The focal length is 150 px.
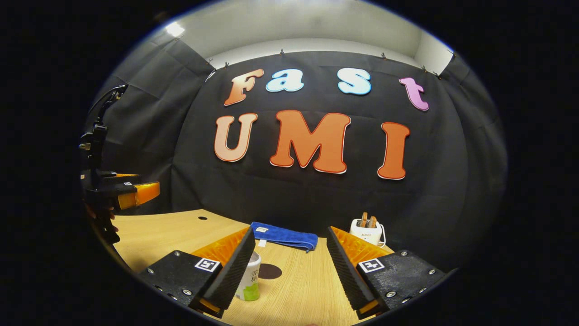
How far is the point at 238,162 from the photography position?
69.8cm

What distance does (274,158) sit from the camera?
64.6cm

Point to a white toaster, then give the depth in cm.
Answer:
[367, 231], 38.3 cm

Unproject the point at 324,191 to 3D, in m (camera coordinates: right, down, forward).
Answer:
(0.142, 0.117, 0.592)

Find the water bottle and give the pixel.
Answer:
(250, 276)

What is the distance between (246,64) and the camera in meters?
0.78

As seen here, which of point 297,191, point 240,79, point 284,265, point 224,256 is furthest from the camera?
point 240,79

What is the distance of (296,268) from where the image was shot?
0.35 m

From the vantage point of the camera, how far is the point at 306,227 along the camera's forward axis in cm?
61.2

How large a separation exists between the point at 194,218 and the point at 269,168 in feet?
1.65

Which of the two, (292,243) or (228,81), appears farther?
(228,81)

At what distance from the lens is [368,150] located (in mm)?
546

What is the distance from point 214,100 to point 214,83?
225 millimetres

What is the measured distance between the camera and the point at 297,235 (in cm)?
56.2

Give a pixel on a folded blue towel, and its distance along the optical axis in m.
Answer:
[285,236], 0.547 m

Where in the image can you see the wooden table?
[172,231]

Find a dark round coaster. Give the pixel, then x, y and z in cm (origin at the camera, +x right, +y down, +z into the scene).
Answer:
(270, 271), at (-6.2, 35.5, 32.2)

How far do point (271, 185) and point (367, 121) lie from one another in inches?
21.59

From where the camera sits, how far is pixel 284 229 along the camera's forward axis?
0.62 metres

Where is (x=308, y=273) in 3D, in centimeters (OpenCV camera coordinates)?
(5.4, 37.0, 32.4)

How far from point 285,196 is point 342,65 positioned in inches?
35.32

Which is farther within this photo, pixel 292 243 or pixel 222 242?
pixel 292 243
